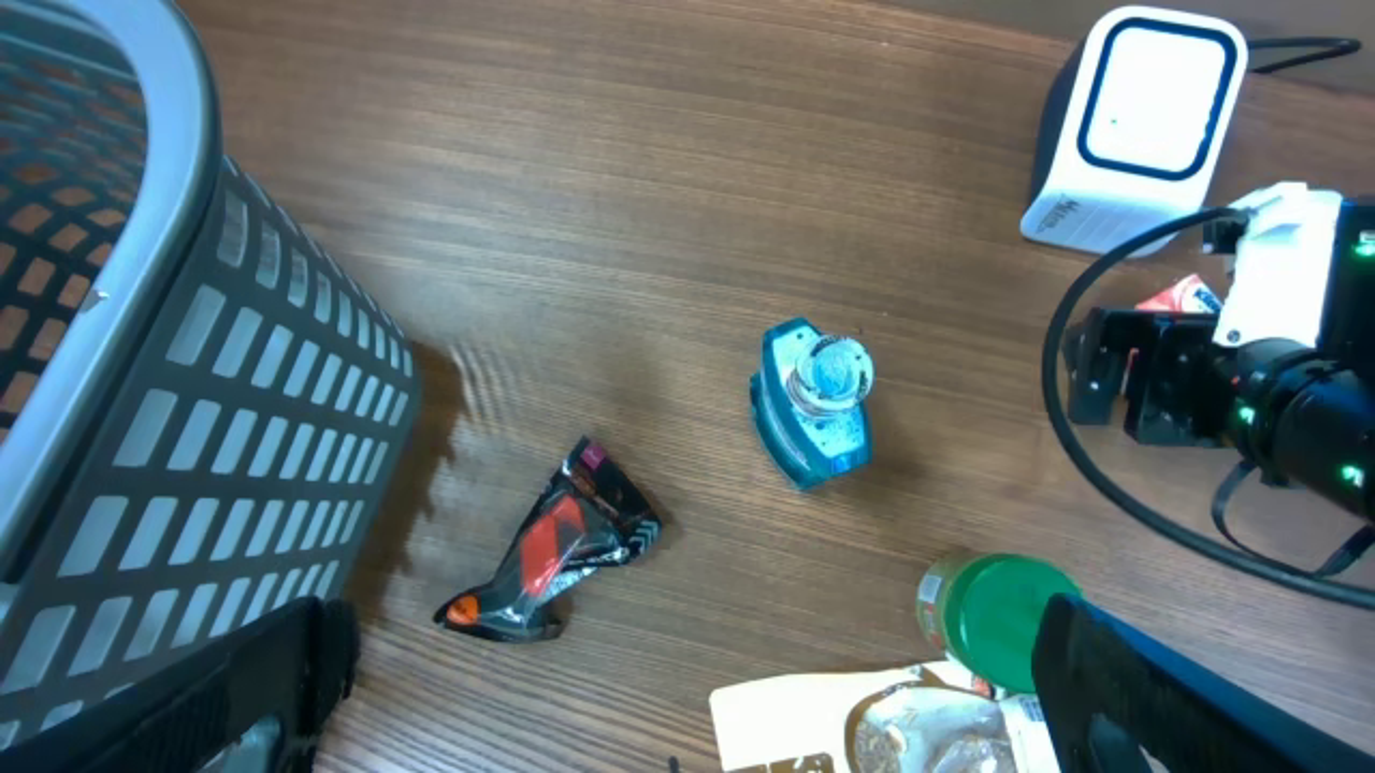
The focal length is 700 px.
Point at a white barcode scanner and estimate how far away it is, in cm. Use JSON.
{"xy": [1148, 82], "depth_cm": 40.1}
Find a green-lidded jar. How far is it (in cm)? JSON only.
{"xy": [985, 591], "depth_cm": 34.4}
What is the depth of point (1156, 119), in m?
0.40
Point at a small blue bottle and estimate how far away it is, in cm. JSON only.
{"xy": [813, 378], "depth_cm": 27.8}
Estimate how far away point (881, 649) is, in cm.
41.9
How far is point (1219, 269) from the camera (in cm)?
45.8
